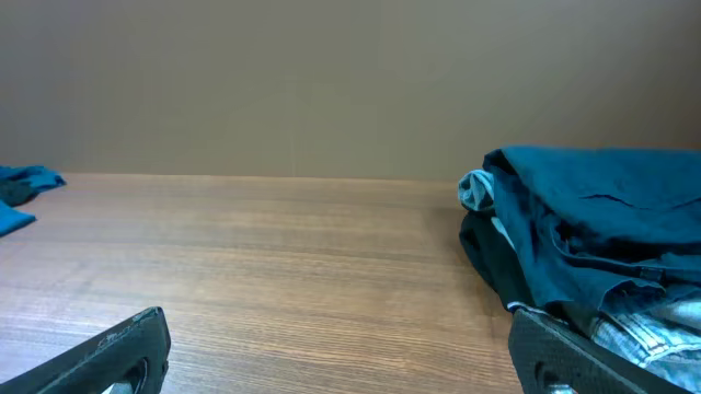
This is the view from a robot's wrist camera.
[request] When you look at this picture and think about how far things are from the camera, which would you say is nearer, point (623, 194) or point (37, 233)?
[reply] Weighing point (623, 194) against point (37, 233) for camera distance, the nearer is point (623, 194).
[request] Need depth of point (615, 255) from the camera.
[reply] The camera is separated from point (615, 255) by 27.2 centimetres.
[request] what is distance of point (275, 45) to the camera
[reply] The camera depth at point (275, 45) is 55.2 centimetres.
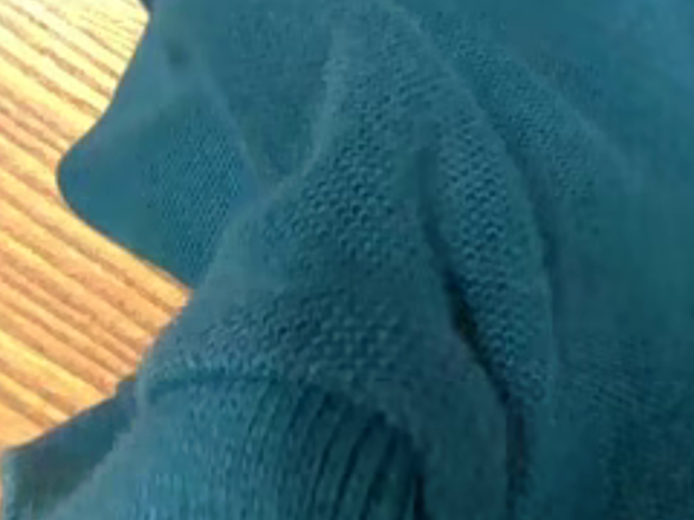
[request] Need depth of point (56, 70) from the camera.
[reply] The camera is separated from point (56, 70) by 25.0 centimetres.
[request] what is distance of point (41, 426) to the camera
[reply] The camera depth at point (41, 426) is 27.4 centimetres.
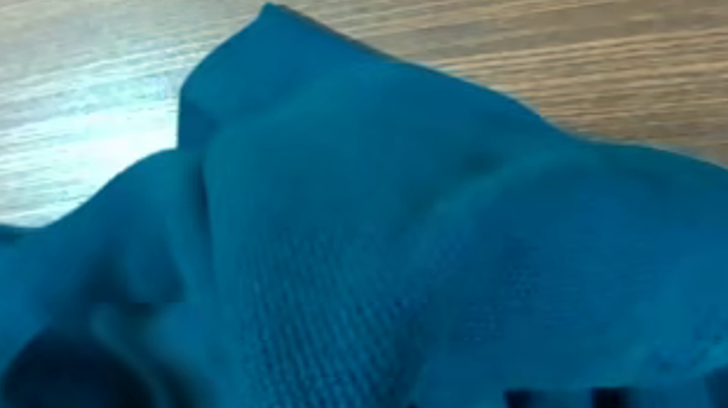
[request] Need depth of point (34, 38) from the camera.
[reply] The camera is separated from point (34, 38) by 37.2 centimetres.
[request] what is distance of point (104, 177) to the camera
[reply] The camera depth at point (104, 177) is 35.2 centimetres.
